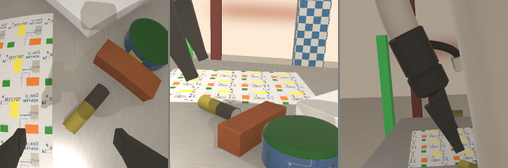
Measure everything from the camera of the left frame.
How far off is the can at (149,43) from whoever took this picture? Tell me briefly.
Roughly 18.6 centimeters from the viewpoint.
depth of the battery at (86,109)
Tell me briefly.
Approximately 16.7 centimeters.
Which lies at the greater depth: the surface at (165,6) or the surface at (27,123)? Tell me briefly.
The surface at (165,6) sits farther back.
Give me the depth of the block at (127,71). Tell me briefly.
Estimated at 17.6 centimeters.
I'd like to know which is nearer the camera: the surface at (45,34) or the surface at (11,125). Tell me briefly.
It's the surface at (11,125).
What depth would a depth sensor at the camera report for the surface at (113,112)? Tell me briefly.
19.0 centimeters from the camera.
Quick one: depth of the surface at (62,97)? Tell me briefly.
Roughly 18.9 centimeters from the viewpoint.
